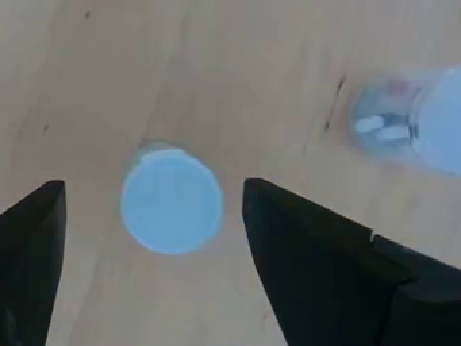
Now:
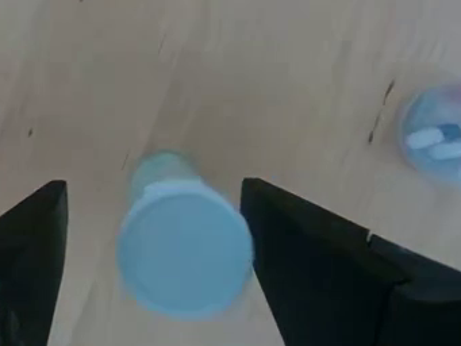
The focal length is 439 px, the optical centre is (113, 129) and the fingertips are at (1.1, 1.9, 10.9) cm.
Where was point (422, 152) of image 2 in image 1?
[367, 135]
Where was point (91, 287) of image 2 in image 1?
[95, 263]
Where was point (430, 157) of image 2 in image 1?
[374, 139]
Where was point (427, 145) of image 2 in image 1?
[371, 129]
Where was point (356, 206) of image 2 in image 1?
[316, 183]
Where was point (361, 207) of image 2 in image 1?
[321, 184]
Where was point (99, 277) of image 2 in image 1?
[102, 255]
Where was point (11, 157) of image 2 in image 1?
[27, 152]
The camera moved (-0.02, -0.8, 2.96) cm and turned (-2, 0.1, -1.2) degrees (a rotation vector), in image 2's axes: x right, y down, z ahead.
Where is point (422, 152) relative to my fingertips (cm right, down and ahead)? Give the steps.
Same point in image 1: (367, 135)
Lens distortion: small
Without the rotation = (367, 135) rotated by (2, -0.1, 1.2) degrees = (366, 125)
Parallax in x = 366 - 422 = -56 px
Pixels from centre = 366 - 113 = 253 px
Depth = (focal length * move right - pixels from centre * move ahead) / parallax = (439 * (-0.02) - 253 * 2.96) / (-56) = (-8.78 - 748.88) / (-56) = -757.66 / (-56) = 13.5 cm
Right of the camera = (x - centre x) * depth / focal length = (422 - 113) * 13.5 / 439 = 9.5 cm
Down from the camera = (y - centre y) * depth / focal length = (152 - 129) * 13.5 / 439 = 0.7 cm
From the fingertips = (right, down, depth) - fingertips = (9.5, 0.7, 13.5) - (1.1, 1.9, 10.9) = (8.4, -1.2, 2.6) cm
Between the fingers? no
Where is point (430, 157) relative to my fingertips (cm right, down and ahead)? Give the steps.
Same point in image 1: (374, 139)
Lens distortion: small
Without the rotation = (374, 139) rotated by (2, -0.1, 1.2) degrees = (373, 129)
Parallax in x = 373 - 430 = -57 px
Pixels from centre = 373 - 113 = 260 px
Depth = (focal length * move right - pixels from centre * move ahead) / parallax = (439 * (-0.02) - 260 * 2.96) / (-57) = (-8.78 - 769.6) / (-57) = -778.38 / (-57) = 13.7 cm
Right of the camera = (x - centre x) * depth / focal length = (430 - 113) * 13.7 / 439 = 9.9 cm
Down from the camera = (y - centre y) * depth / focal length = (157 - 129) * 13.7 / 439 = 0.9 cm
From the fingertips = (right, down, depth) - fingertips = (9.9, 0.9, 13.7) - (1.1, 1.9, 10.9) = (8.8, -1.0, 2.8) cm
Between the fingers? no
